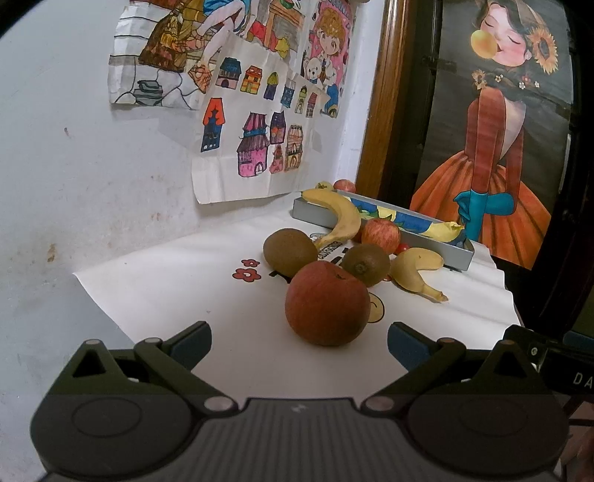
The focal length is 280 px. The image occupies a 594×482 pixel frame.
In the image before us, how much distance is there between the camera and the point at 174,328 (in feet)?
0.660

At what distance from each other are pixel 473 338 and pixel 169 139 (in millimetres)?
425

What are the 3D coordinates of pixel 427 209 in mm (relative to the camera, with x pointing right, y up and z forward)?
(485, 181, 954)

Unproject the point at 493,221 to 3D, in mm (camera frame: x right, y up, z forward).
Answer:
(735, 137, 847)

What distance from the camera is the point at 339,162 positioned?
825 mm

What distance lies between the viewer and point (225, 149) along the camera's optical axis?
381 millimetres

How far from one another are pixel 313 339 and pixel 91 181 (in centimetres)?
26.5

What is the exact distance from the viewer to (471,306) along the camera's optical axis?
31.8 centimetres

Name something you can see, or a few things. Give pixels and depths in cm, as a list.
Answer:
- striped apple (380,234): 39.7 cm
- grey tray (319,214): 50.8 cm
- round dull-red apple (327,303): 19.4 cm
- short banana (414,273): 33.2 cm
- long banana (343,218): 42.4 cm

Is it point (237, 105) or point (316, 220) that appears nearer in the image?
point (237, 105)

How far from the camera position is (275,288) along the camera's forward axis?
0.288 m

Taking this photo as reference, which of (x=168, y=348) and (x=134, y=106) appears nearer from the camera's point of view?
(x=168, y=348)

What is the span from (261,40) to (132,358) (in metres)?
0.466

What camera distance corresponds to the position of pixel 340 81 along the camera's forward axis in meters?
0.642

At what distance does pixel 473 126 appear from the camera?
2.529ft

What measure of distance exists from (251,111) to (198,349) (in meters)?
0.393

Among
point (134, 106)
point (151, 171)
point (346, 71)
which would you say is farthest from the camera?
point (346, 71)

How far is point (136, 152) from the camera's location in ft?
0.835
